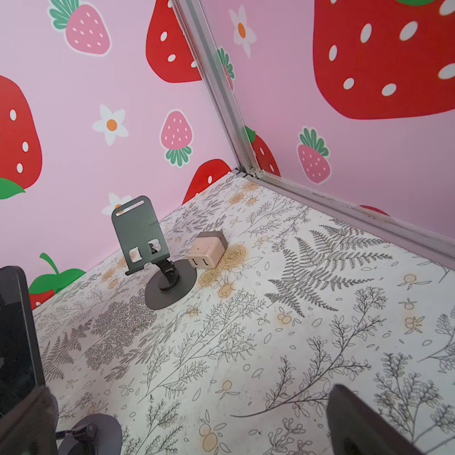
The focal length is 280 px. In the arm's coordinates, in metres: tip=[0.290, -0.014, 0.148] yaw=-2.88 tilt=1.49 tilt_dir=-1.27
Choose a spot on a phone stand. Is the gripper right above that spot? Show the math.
Phone stand: at (135, 222)
Spot straight below the gripper: below the picture
Gap right in the picture ≈ -0.093 m
Gap up in the picture ≈ 0.261 m
Picture right, in the arm's axes = (cos(yaw), sin(yaw)) = (cos(-2.88), sin(-2.88)) = (-0.966, -0.259)
Picture up, in the arm's axes = (-sin(yaw), cos(yaw)) = (0.259, -0.966)
Move = gap right × picture right + gap up × picture up = -0.093 × (-0.966, -0.259) + 0.261 × (0.259, -0.966) = (0.157, -0.228) m
Goal = tip + move = (0.290, -0.014) + (0.157, -0.228) = (0.447, -0.242) m
Distance to move = √(0.157² + (-0.228)²) = 0.277 m
Lined up (within 0.02 m)? 0.277 ≥ 0.02, so no
